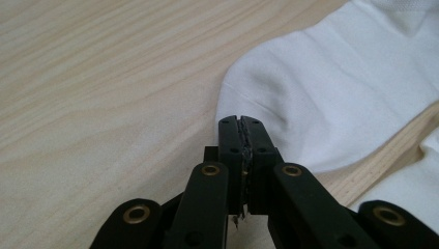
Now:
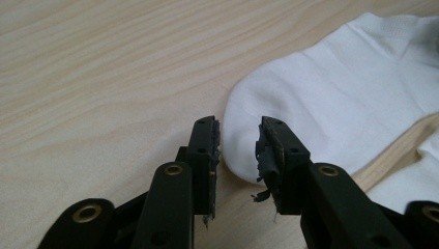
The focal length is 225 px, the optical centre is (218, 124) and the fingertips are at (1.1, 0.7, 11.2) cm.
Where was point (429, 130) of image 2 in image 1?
[434, 122]
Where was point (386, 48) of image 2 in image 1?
[397, 23]
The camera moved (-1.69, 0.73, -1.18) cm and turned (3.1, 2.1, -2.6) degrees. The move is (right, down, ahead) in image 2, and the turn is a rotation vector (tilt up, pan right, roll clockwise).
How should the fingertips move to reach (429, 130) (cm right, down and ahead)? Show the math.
In image 1: (434, 122)
Lens distortion: small
With the camera's turn undone = (434, 122) rotated by (-3.1, -2.1, 2.6) degrees = (419, 143)
Disparity in y = 143 - 130 = 13 px
Pixels from centre = 143 - 124 = 19 px
Depth = (focal length · move down - pixels from centre · move ahead) / disparity = (225 · 0.73 - 19 · (-1.18)) / 13 = (164.25 - (-22.42)) / 13 = 186.67 / 13 = 14.4 cm
Right of the camera = (x - centre x) · depth / focal length = (429 - 218) · 14.4 / 225 = 13.5 cm
Down from the camera = (y - centre y) · depth / focal length = (130 - 124) · 14.4 / 225 = 0.4 cm
Offset = (right, down, depth) - fingertips = (13.5, 0.4, 14.4) - (1.1, 0.7, 11.2) = (12.4, -0.3, 3.2) cm
Would closing now pinch that exact spot? no
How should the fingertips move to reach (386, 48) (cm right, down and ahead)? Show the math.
In image 1: (397, 23)
Lens distortion: small
With the camera's turn undone = (397, 23) rotated by (-3.1, -2.1, 2.6) degrees = (384, 47)
Disparity in x = 384 - 386 = -2 px, too small to triangulate
Depth ≈ 16.8 cm
Right of the camera ≈ 12.7 cm
Down from the camera ≈ -5.7 cm
Offset = (right, down, depth) - fingertips = (12.7, -5.7, 16.8) - (1.1, 0.7, 11.2) = (11.6, -6.4, 5.6) cm
Would closing now pinch that exact spot? no
